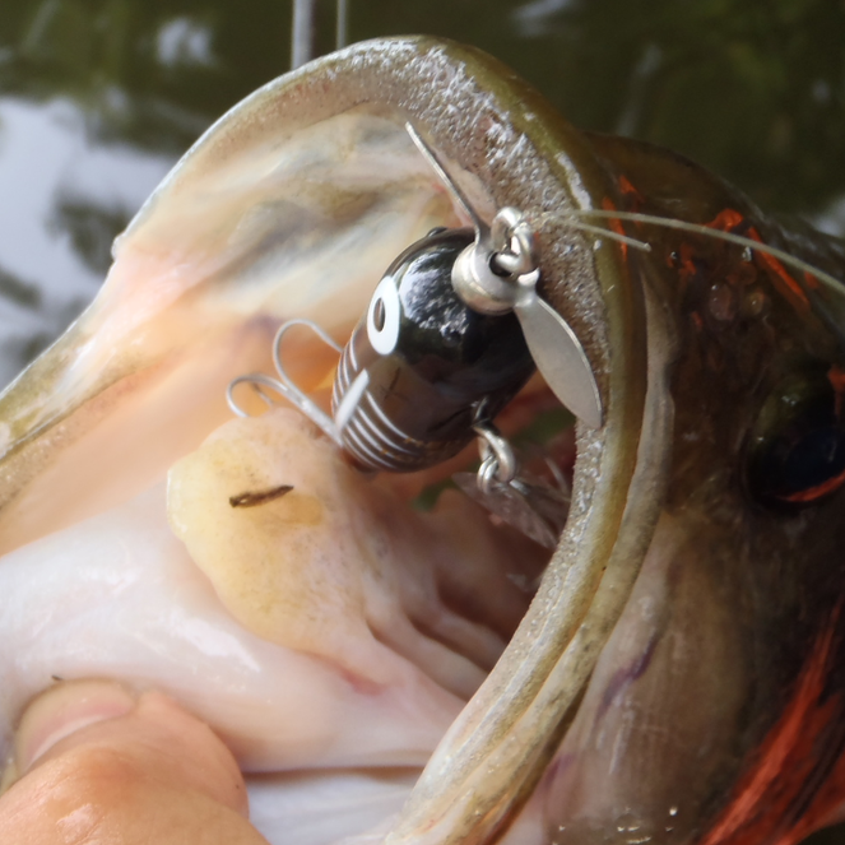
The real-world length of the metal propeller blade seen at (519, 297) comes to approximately four centimetres.
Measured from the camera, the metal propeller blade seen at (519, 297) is seventeen centimetres away.
